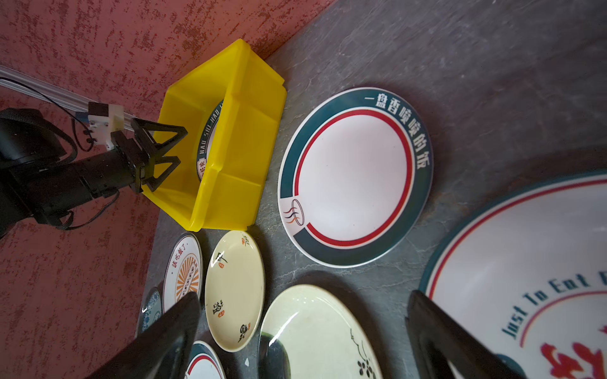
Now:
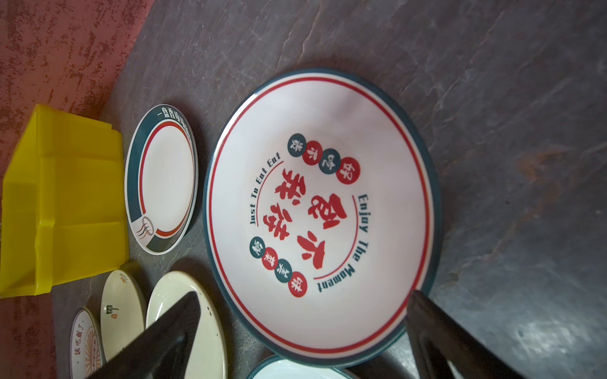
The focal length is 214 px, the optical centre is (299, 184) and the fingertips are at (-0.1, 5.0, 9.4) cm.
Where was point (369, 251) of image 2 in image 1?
out of view
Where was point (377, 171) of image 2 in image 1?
out of view
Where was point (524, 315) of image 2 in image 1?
out of view
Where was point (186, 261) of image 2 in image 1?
[336, 282]
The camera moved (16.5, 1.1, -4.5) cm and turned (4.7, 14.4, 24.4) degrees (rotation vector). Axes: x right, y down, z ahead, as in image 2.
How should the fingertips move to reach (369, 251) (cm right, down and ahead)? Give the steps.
Same point in image 1: out of view, so can't triangulate
Estimated depth ≈ 14.6 cm
Right of the camera ≈ 4.7 cm
Down from the camera ≈ 4.3 cm
Offset = (right, down, depth) − fingertips = (4.7, 4.3, 14.6) − (-0.1, 5.0, 9.4) = (4.8, -0.7, 5.2) cm
Between the fingers? no
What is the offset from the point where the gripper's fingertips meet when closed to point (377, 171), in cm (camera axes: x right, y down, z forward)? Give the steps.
Same point in image 1: out of view, so can't triangulate
Estimated depth ≈ 14.3 cm
Right of the camera = (x − centre x) × depth / focal length = (377 − 299) × 14.3 / 214 = 5.2 cm
Down from the camera = (y − centre y) × depth / focal length = (171 − 184) × 14.3 / 214 = -0.9 cm
Offset = (right, down, depth) − fingertips = (5.2, -0.9, 14.3) − (-0.1, 5.0, 9.4) = (5.3, -5.9, 4.9) cm
Between the fingers? no
